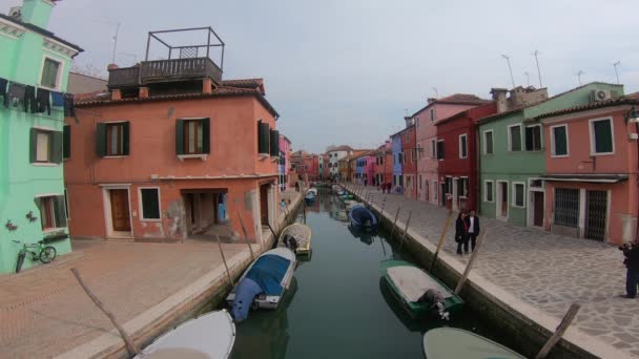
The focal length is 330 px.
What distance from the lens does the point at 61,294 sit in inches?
331

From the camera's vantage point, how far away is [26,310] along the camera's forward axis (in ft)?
24.4

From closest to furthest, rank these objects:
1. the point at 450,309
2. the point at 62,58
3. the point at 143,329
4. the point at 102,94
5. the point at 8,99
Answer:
1. the point at 143,329
2. the point at 450,309
3. the point at 8,99
4. the point at 62,58
5. the point at 102,94

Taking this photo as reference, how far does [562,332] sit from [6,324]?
10.6 metres

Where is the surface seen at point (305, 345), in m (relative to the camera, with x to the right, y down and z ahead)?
(-0.34, 4.01, 7.85)

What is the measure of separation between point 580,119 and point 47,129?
63.9 ft

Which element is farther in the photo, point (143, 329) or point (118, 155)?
point (118, 155)

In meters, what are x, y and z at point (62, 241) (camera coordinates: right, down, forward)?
(-9.36, 2.28, 11.87)

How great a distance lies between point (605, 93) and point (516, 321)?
13773mm

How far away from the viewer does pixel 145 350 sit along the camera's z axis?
19.9 ft

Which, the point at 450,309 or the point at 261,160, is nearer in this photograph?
the point at 450,309

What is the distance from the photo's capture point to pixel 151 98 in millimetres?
13898

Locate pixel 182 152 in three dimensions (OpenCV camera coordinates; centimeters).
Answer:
(-574, -112, 1362)

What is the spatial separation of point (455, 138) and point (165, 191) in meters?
17.4

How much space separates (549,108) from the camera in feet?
48.3

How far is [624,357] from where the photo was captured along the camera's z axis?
4.85 metres

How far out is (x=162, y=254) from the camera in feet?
39.9

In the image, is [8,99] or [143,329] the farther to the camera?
[8,99]

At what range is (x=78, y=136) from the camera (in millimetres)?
14844

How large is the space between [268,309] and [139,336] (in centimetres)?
362

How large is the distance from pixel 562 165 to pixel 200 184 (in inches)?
592

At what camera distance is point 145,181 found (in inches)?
562

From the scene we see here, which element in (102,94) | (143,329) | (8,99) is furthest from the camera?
(102,94)
